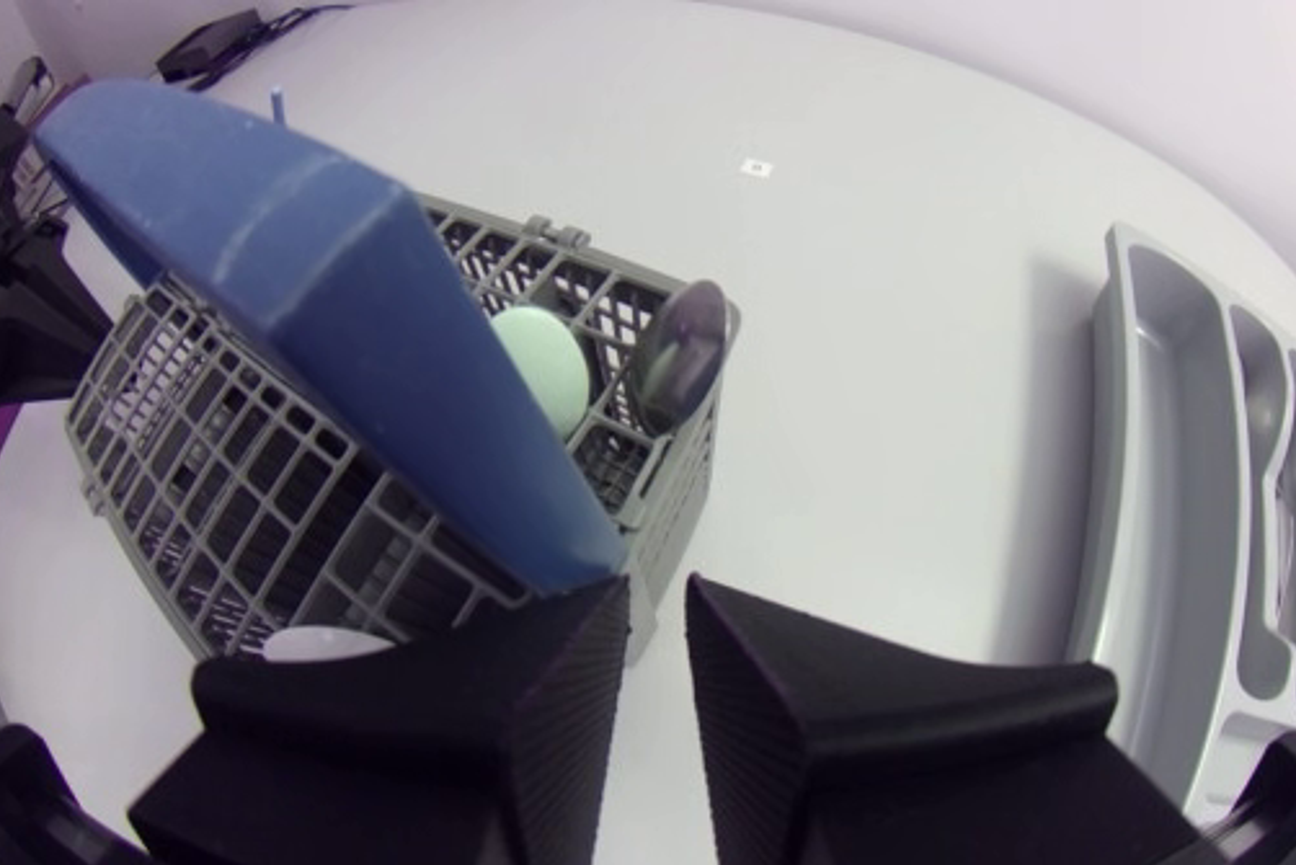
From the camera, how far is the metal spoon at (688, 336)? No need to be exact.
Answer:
4 inches
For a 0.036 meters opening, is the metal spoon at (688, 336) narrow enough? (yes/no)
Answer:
Yes
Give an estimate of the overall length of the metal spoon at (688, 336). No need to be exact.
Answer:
1 inch
